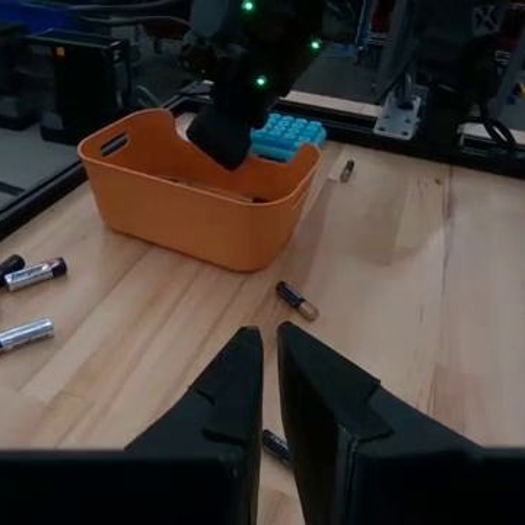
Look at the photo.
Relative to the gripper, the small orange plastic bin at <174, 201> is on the left.
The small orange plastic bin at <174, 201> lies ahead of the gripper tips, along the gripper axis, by 28.7 cm.
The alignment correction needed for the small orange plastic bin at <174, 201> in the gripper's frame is 4.9 cm to the left and 2.7 cm down.
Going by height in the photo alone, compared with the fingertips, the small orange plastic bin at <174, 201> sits higher.
